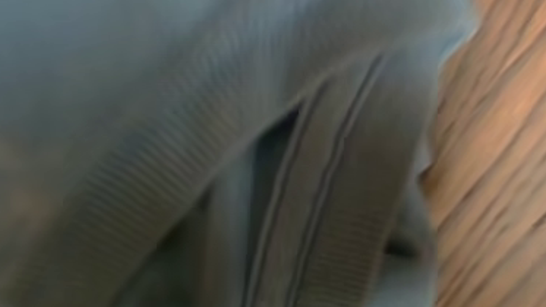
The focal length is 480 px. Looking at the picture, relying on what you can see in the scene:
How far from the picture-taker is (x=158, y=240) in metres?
0.115

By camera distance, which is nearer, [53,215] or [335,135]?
[335,135]

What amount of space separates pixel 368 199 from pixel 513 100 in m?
0.045

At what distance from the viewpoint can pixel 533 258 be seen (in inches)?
4.85

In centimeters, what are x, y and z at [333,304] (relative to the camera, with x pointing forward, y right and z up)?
(10.5, 1.4, -3.4)

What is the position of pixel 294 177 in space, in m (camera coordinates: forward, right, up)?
(0.103, 0.005, -0.005)

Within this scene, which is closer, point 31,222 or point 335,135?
point 335,135

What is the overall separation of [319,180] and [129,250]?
0.050 metres

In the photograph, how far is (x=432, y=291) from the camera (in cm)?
11.3

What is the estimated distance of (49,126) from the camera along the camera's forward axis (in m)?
0.120

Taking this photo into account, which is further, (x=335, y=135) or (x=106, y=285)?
(x=106, y=285)

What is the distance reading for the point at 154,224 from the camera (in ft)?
0.376

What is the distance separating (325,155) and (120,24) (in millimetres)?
53

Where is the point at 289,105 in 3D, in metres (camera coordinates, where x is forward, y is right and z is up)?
(0.103, 0.004, 0.010)

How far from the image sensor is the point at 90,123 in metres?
0.117

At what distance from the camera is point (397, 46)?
0.331 feet

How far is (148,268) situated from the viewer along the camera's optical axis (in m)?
0.118

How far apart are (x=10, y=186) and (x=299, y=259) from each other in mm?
73

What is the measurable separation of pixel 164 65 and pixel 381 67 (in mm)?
47

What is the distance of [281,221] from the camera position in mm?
104
